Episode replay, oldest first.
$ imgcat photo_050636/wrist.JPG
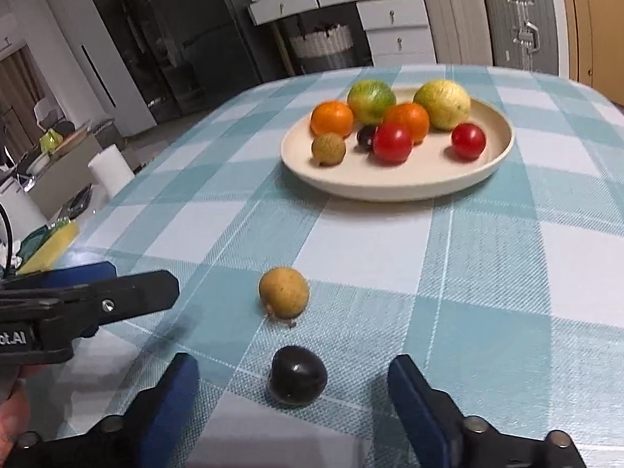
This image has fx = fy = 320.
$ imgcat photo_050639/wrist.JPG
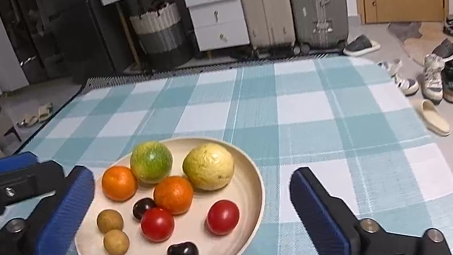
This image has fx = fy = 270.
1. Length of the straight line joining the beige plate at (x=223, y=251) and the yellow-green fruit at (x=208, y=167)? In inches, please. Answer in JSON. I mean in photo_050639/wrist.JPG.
{"answer_in": 3.3}
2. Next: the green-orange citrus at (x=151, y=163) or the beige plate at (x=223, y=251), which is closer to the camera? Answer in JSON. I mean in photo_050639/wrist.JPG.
{"answer": "beige plate"}
